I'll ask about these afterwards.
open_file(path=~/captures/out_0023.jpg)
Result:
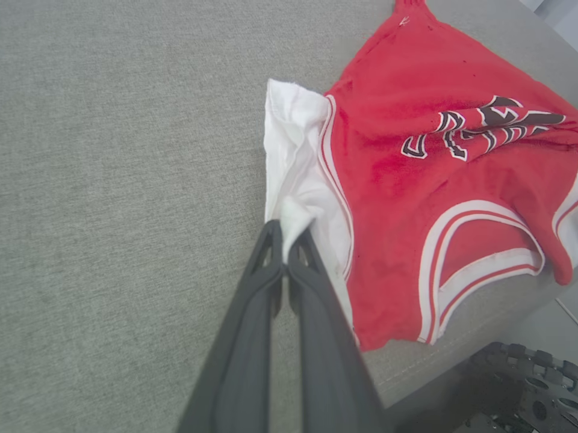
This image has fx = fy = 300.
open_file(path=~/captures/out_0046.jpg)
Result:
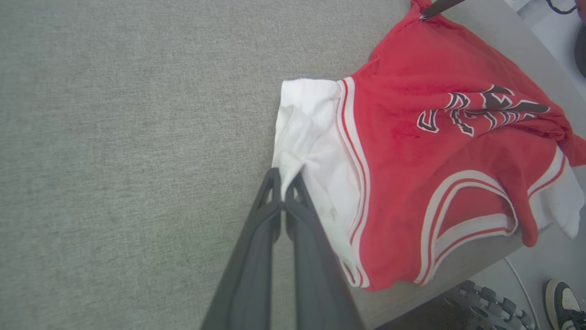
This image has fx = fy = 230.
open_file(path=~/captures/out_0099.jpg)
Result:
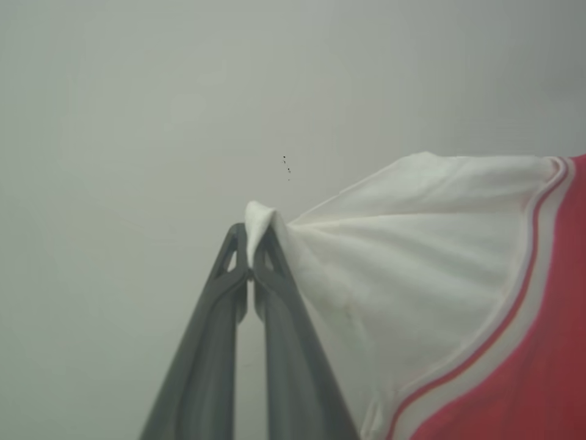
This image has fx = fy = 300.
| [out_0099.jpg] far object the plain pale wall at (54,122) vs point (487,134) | point (487,134) |
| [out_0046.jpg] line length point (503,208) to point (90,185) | 35.9 cm |
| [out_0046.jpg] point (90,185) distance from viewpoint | 13.6 cm |
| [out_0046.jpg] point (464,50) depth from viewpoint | 28.1 cm |
